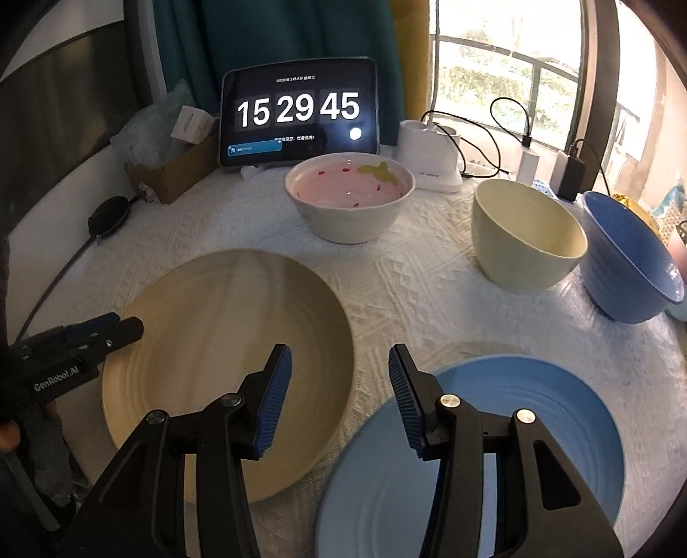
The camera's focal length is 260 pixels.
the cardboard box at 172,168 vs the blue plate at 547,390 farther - the cardboard box
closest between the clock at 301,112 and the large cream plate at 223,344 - the large cream plate
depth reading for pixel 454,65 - 112.7 cm
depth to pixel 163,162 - 29.2 cm
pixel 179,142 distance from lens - 29.5 cm
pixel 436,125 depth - 31.4 cm
